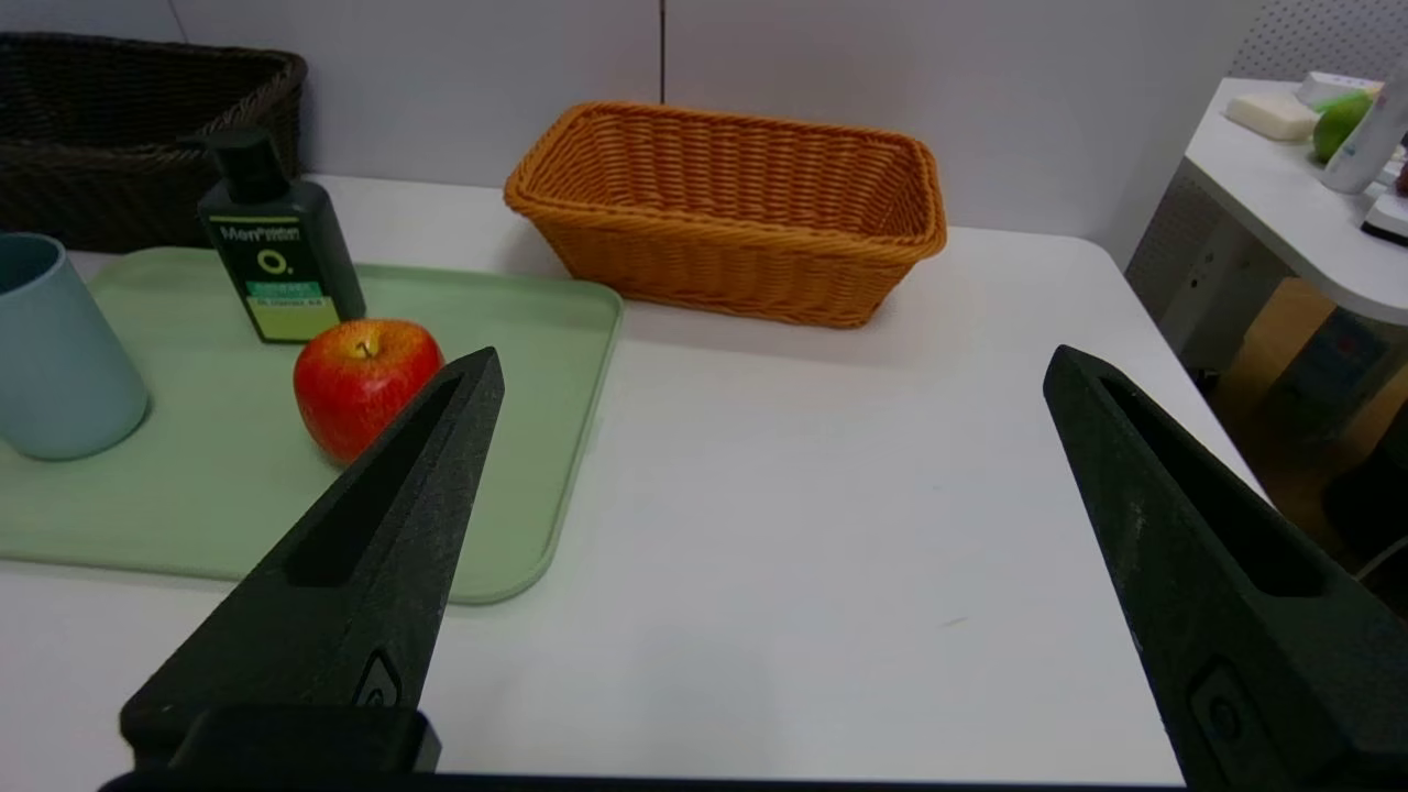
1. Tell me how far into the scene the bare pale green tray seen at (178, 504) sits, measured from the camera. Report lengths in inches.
About 14.6in from the camera.
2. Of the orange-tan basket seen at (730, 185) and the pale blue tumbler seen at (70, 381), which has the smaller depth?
The pale blue tumbler is the nearer one.
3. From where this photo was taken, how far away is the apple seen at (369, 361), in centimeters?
The apple seen at (369, 361) sits about 35.7cm away.
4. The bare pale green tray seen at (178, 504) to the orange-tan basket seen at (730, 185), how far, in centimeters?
That's roughly 44.3cm.
